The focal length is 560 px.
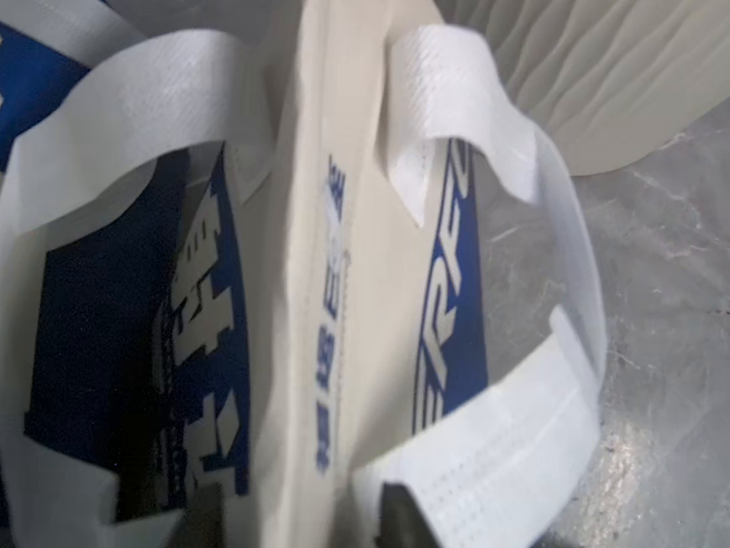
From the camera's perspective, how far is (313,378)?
0.091m

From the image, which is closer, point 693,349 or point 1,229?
point 1,229

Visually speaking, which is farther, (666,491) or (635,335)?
(635,335)

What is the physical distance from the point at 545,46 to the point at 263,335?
0.235 meters

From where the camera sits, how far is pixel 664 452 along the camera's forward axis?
342 millimetres

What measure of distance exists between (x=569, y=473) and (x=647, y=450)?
0.785 ft

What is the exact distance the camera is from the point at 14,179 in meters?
0.136

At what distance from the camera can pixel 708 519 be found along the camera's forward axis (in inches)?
13.21

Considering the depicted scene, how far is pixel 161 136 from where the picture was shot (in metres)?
0.119

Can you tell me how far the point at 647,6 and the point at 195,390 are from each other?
0.221m

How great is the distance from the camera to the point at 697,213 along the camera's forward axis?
38.8cm

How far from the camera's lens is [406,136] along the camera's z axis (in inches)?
5.02

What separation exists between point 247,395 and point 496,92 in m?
0.090

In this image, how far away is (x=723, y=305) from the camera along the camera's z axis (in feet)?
1.220

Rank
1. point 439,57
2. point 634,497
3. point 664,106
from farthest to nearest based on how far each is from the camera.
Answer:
point 634,497, point 664,106, point 439,57

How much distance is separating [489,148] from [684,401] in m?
0.276

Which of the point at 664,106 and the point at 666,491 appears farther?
the point at 666,491

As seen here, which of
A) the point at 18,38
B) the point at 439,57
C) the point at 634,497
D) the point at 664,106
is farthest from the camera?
the point at 634,497

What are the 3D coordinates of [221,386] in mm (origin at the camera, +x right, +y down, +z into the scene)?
(-33, 23, 126)

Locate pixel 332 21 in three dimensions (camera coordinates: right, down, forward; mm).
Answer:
(-7, -50, 112)

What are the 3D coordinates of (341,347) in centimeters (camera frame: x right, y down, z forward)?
(-0.5, 1.2, 10.2)

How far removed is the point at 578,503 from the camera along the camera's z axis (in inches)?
12.97

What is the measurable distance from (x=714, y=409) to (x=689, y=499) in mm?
50
